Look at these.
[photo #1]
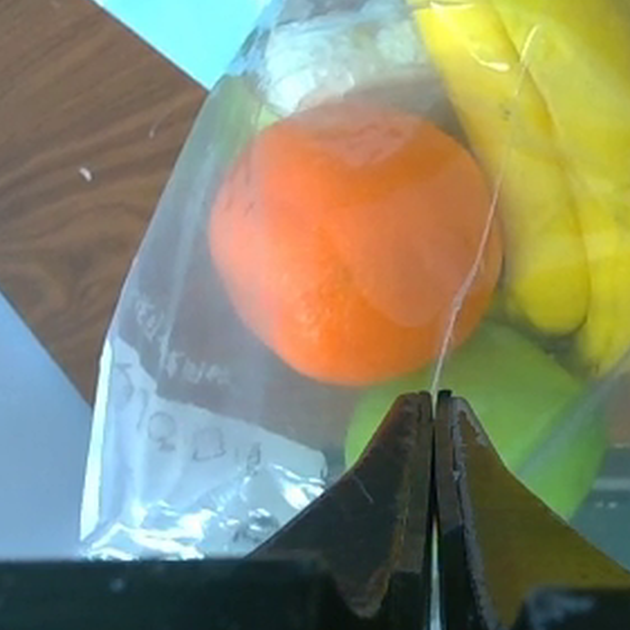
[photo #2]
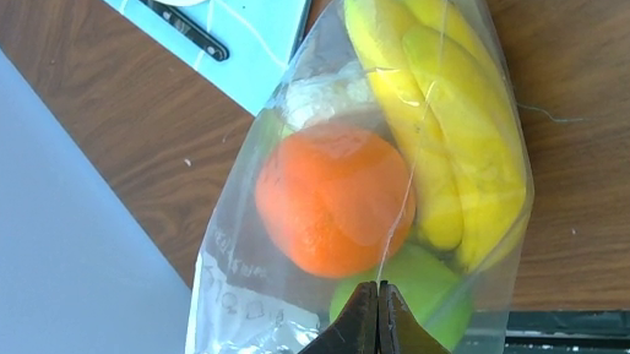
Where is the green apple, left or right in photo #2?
right
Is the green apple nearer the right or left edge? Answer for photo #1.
right
